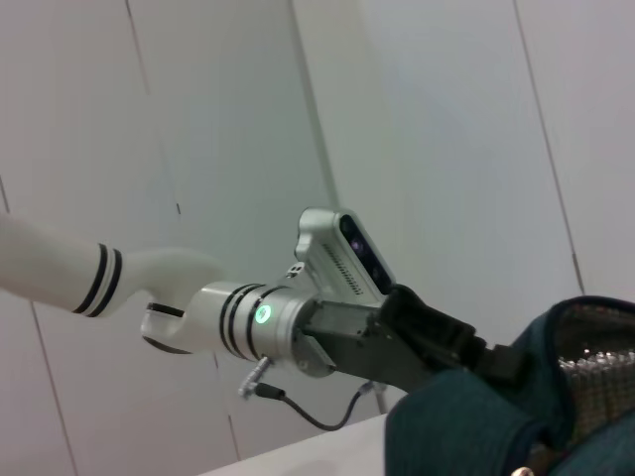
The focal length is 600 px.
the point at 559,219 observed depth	68.0 centimetres
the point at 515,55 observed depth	68.5 centimetres
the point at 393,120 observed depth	103.1 centimetres
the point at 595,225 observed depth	62.6 centimetres
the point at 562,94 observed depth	62.7 centimetres
